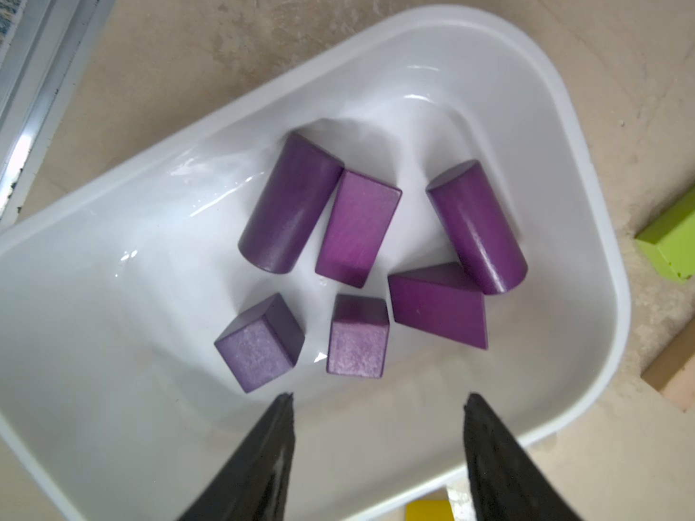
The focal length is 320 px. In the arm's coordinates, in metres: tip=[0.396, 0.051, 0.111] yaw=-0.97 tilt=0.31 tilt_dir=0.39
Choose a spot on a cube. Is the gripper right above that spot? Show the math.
Cube: pixel (358, 335)
Where the gripper would land: (372, 304)
Error right in the picture ≈ -0.007 m
Error up in the picture ≈ -0.010 m
Picture right, in the arm's axes = (cos(yaw), sin(yaw)) = (cos(-0.97), sin(-0.97)) = (0.565, -0.825)
Picture up, in the arm's axes = (-sin(yaw), cos(yaw)) = (0.825, 0.565)
Move = error right × picture right + error up × picture up = -0.007 × (0.565, -0.825) + (-0.010) × (0.825, 0.565) = (-0.012, 0.000) m
New position = tip + move = (0.396, 0.051) + (-0.012, 0.000) = (0.384, 0.051) m
Length of the move = √((-0.012)² + 0.000²) = 0.012 m
Lined up (within 0.02 m)? 0.012 < 0.02, so yes
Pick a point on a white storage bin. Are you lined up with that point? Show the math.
White storage bin: pixel (582, 147)
Where the gripper would land: (372, 304)
Error right in the picture ≈ 0.072 m
Error up in the picture ≈ 0.072 m
Picture right, in the arm's axes = (cos(yaw), sin(yaw)) = (cos(-0.97), sin(-0.97)) = (0.565, -0.825)
Picture up, in the arm's axes = (-sin(yaw), cos(yaw)) = (0.825, 0.565)
Move = error right × picture right + error up × picture up = 0.072 × (0.565, -0.825) + 0.072 × (0.825, 0.565) = (0.100, -0.019) m
New position = tip + move = (0.396, 0.051) + (0.100, -0.019) = (0.496, 0.032) m
Length of the move = √(0.100² + (-0.019)²) = 0.102 m
Lined up (within 0.02 m)? 0.102 ≥ 0.02, so no
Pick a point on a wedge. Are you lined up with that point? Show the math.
Wedge: pixel (438, 303)
Where the gripper would land: (372, 304)
Error right in the picture ≈ 0.033 m
Error up in the picture ≈ 0.004 m
Picture right, in the arm's axes = (cos(yaw), sin(yaw)) = (cos(-0.97), sin(-0.97)) = (0.565, -0.825)
Picture up, in the arm's axes = (-sin(yaw), cos(yaw)) = (0.825, 0.565)
Move = error right × picture right + error up × picture up = 0.033 × (0.565, -0.825) + 0.004 × (0.825, 0.565) = (0.022, -0.025) m
New position = tip + move = (0.396, 0.051) + (0.022, -0.025) = (0.418, 0.026) m
Length of the move = √(0.022² + (-0.025)²) = 0.033 m
Lined up (within 0.02 m)? 0.033 ≥ 0.02, so no
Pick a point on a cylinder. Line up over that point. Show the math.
Cylinder: pixel (290, 203)
Where the gripper would land: (372, 304)
Error right in the picture ≈ -0.036 m
Error up in the picture ≈ 0.052 m
Picture right, in the arm's axes = (cos(yaw), sin(yaw)) = (cos(-0.97), sin(-0.97)) = (0.565, -0.825)
Picture up, in the arm's axes = (-sin(yaw), cos(yaw)) = (0.825, 0.565)
Move = error right × picture right + error up × picture up = -0.036 × (0.565, -0.825) + 0.052 × (0.825, 0.565) = (0.023, 0.059) m
New position = tip + move = (0.396, 0.051) + (0.023, 0.059) = (0.419, 0.110) m
Length of the move = √(0.023² + 0.059²) = 0.063 m
Lined up before the move (within 0.02 m)? 0.063 ≥ 0.02, so no
